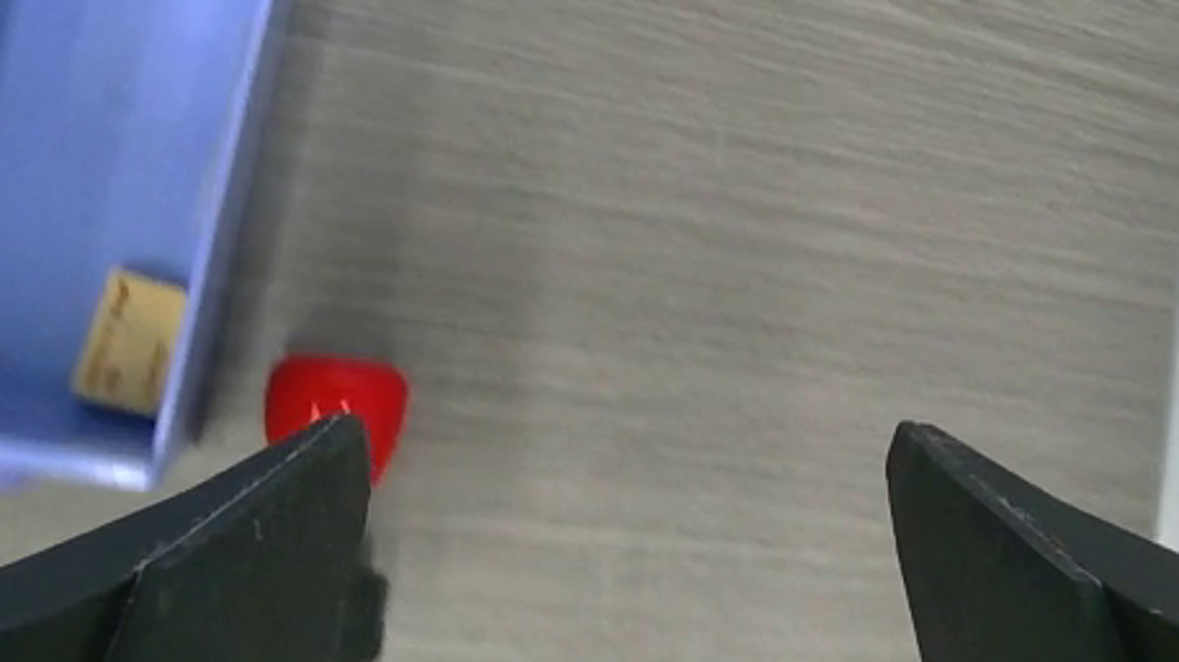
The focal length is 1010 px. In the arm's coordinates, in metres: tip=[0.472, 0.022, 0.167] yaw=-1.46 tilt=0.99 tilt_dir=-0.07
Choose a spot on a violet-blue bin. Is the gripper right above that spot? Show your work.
Violet-blue bin: at (50, 96)
Where the gripper would land: (495, 432)
Error right in the image ~ -0.117 m
Error up in the image ~ 0.085 m
Image right, in the arm's axes = (cos(yaw), sin(yaw)) = (cos(-1.46), sin(-1.46)) = (0.111, -0.994)
Image up, in the arm's axes = (-sin(yaw), cos(yaw)) = (0.994, 0.111)
Move = error right * image right + error up * image up = -0.117 * (0.111, -0.994) + 0.085 * (0.994, 0.111) = (0.072, 0.126) m
New position = tip + move = (0.472, 0.022) + (0.072, 0.126) = (0.544, 0.148) m
Length of the move = sqrt(0.072**2 + 0.126**2) = 0.145 m
Lined up (within 0.02 m)? 0.145 >= 0.02, so no
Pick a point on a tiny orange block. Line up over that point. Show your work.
Tiny orange block: at (132, 341)
Where the gripper would land: (495, 432)
Error right in the image ~ -0.093 m
Error up in the image ~ 0.022 m
Image right, in the arm's axes = (cos(yaw), sin(yaw)) = (cos(-1.46), sin(-1.46)) = (0.111, -0.994)
Image up, in the arm's axes = (-sin(yaw), cos(yaw)) = (0.994, 0.111)
Move = error right * image right + error up * image up = -0.093 * (0.111, -0.994) + 0.022 * (0.994, 0.111) = (0.012, 0.095) m
New position = tip + move = (0.472, 0.022) + (0.012, 0.095) = (0.484, 0.117) m
Length of the move = sqrt(0.012**2 + 0.095**2) = 0.096 m
Lined up before the move (within 0.02 m)? 0.096 >= 0.02, so no
